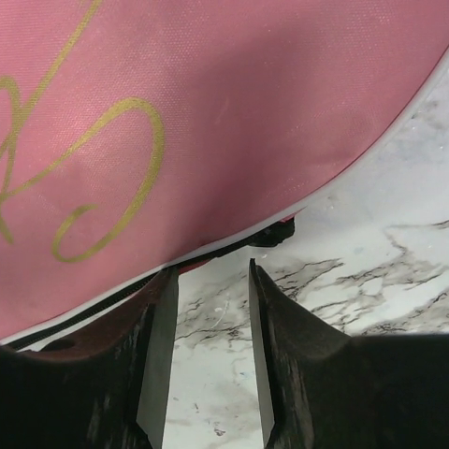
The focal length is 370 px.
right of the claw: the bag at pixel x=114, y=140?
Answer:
no
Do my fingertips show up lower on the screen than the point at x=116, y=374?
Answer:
no
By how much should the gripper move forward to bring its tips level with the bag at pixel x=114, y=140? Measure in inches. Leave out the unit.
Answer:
0.7
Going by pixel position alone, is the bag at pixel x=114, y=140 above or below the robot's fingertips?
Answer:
above
